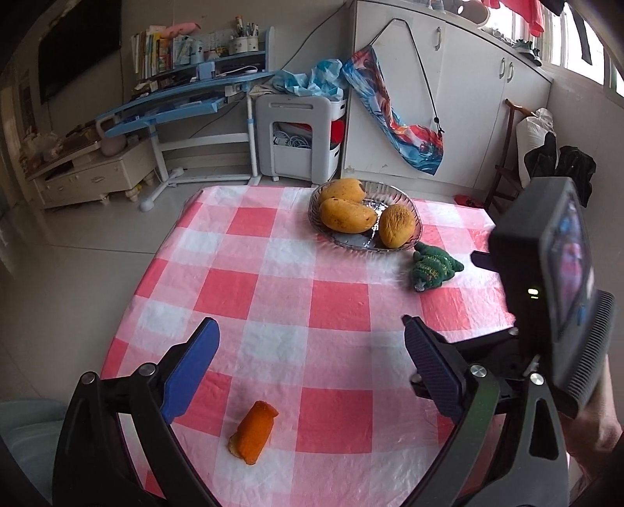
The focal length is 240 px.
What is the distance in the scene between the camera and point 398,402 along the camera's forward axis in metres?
0.159

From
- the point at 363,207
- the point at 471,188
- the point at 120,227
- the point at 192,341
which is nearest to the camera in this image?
the point at 192,341

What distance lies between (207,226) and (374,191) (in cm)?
24.5

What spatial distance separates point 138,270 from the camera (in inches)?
31.22

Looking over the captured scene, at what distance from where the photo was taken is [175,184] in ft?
4.108

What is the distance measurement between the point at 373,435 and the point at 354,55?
1.132 metres

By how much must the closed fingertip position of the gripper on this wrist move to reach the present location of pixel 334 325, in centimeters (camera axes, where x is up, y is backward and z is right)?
(-3.1, -8.1, 2.2)

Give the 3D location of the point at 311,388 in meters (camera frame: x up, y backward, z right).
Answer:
(-0.107, -0.170, 0.001)

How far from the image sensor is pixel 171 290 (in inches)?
8.87

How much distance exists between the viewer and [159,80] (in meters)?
0.866

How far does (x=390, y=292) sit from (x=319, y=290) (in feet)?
0.243

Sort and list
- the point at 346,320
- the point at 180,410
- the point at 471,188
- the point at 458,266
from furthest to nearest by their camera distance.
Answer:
the point at 471,188 → the point at 458,266 → the point at 346,320 → the point at 180,410

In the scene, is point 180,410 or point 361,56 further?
point 361,56

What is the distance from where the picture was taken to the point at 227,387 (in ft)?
0.542

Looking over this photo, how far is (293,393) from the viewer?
0.166 metres

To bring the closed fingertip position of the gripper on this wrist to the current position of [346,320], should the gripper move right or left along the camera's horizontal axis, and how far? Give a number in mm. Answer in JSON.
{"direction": "right", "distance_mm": 34}

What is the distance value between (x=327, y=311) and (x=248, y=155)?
132.8cm

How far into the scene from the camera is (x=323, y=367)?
0.183 meters

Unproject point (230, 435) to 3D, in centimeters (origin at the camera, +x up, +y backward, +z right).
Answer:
(-13.8, -13.6, -6.0)

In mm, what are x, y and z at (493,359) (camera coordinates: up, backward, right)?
(-63, -101, 108)

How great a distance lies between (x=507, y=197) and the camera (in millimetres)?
1074

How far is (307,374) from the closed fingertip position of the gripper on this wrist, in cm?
8.0

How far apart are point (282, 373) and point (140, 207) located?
4.414 ft

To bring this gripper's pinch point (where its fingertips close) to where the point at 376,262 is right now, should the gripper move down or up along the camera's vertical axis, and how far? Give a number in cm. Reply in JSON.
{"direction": "up", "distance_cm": 2.5}

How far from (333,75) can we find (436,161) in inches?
24.93

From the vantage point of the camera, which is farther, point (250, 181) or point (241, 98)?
point (250, 181)

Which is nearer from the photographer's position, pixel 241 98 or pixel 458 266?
pixel 458 266
